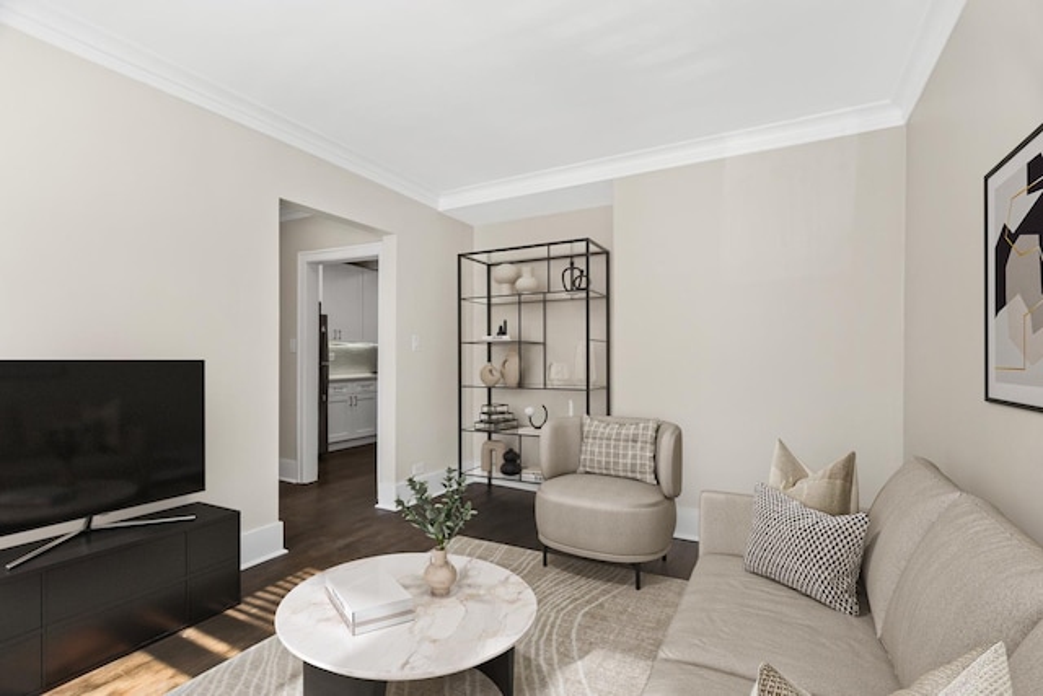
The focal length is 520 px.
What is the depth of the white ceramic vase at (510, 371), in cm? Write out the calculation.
Edge pixels: (511, 350), (511, 387)
Physical size ≈ 32.5 cm
Size in the image = 387 - 350 = 37 px
Depth = focal length * physical size / size in the image = 520 * 32.5 / 37 = 456.8 cm
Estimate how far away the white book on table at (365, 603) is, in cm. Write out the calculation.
Edge pixels: (330, 602), (414, 602)
Physical size ≈ 26.9 cm
Size in the image = 414 - 330 = 84 px
Depth = focal length * physical size / size in the image = 520 * 26.9 / 84 = 166.5 cm
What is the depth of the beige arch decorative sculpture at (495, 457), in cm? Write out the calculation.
Edge pixels: (491, 440), (491, 474)
Physical size ≈ 31.0 cm
Size in the image = 474 - 440 = 34 px
Depth = focal length * physical size / size in the image = 520 * 31.0 / 34 = 474.1 cm
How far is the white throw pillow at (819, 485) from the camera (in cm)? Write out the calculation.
Edge pixels: (769, 470), (858, 485)
Physical size ≈ 33.7 cm
Size in the image = sqrt((858 - 769)^2 + (485 - 470)^2) = 90 px
Depth = focal length * physical size / size in the image = 520 * 33.7 / 90 = 194.7 cm
